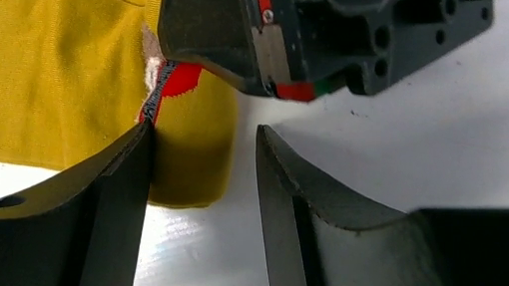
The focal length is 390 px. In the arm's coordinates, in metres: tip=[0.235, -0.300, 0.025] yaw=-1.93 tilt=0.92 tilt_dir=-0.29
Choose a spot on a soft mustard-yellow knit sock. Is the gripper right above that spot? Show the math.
Soft mustard-yellow knit sock: pixel (25, 70)
Where the gripper would land: (204, 131)
Gap right in the picture ≈ -0.082 m
Gap up in the picture ≈ 0.025 m
Picture right, in the arm's axes = (cos(yaw), sin(yaw)) = (cos(-1.93), sin(-1.93)) = (-0.352, -0.936)
Picture up, in the arm's axes = (-sin(yaw), cos(yaw)) = (0.936, -0.352)
Move = gap right × picture right + gap up × picture up = -0.082 × (-0.352, -0.936) + 0.025 × (0.936, -0.352) = (0.052, 0.068) m
Target = tip + move = (0.235, -0.300) + (0.052, 0.068) = (0.287, -0.232) m
Distance to move = √(0.052² + 0.068²) = 0.086 m
Lined up (within 0.02 m)? 0.086 ≥ 0.02, so no
